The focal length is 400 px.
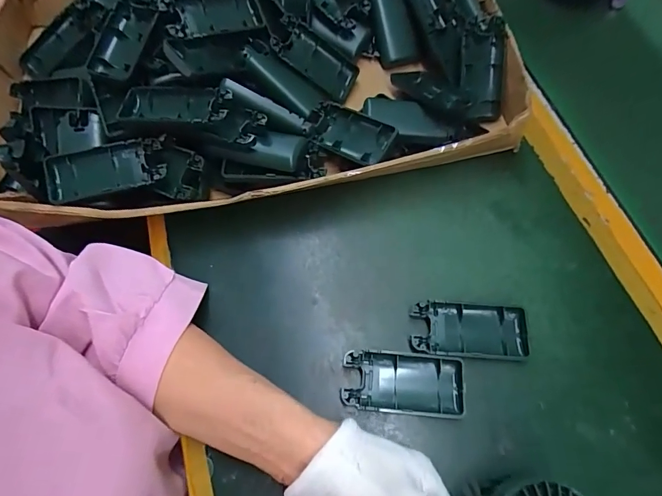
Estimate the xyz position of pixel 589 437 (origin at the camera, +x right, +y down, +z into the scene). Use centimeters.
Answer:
(19.8, 14.5, 30.8)

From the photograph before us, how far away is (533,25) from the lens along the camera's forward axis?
0.554 meters

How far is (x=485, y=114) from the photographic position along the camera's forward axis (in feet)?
1.350

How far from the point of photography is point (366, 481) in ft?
0.747

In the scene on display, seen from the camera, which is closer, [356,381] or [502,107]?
[356,381]

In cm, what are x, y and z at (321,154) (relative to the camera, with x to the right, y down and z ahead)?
(-0.9, -9.0, 38.7)

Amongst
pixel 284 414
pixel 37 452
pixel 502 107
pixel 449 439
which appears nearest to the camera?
pixel 37 452

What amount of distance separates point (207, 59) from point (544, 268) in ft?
1.192

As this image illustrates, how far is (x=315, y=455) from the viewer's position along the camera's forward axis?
239mm

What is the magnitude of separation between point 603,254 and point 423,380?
0.204m

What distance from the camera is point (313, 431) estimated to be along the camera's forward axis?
24.6 centimetres

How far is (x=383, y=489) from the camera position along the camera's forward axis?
0.226 metres

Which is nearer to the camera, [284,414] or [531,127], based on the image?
[284,414]

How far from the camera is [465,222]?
1.226ft

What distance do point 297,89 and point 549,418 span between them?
370 millimetres

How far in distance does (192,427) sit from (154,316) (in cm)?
8.2

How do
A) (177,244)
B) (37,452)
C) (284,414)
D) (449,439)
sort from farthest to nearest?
(177,244), (449,439), (284,414), (37,452)

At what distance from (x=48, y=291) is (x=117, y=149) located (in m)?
0.150

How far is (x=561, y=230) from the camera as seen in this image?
1.235 ft

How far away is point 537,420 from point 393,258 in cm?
17.1

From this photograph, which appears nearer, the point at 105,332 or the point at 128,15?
the point at 105,332

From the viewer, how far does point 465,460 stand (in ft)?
1.006

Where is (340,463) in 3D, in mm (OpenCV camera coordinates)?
(6, 125, 233)
